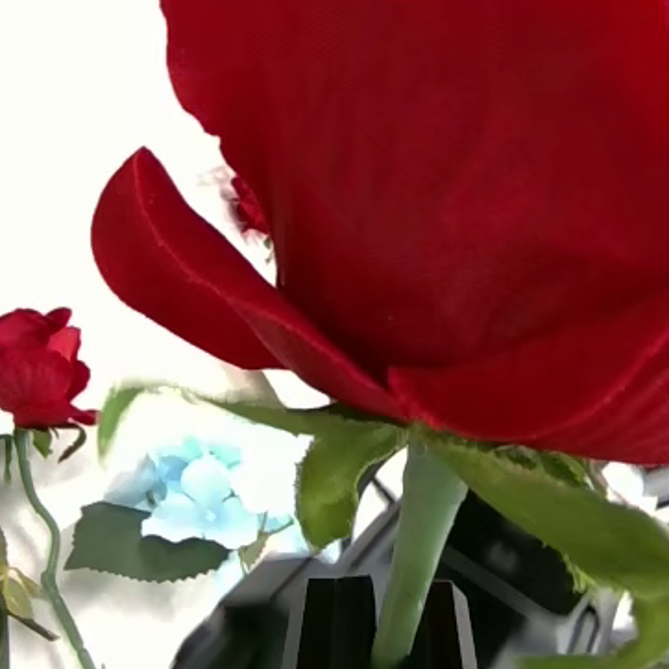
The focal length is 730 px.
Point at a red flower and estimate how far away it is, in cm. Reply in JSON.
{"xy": [32, 368], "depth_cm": 36.8}
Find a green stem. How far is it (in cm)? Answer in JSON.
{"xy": [50, 577], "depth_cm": 38.4}
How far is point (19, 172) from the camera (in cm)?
50.4
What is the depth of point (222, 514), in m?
0.404
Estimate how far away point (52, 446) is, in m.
0.427
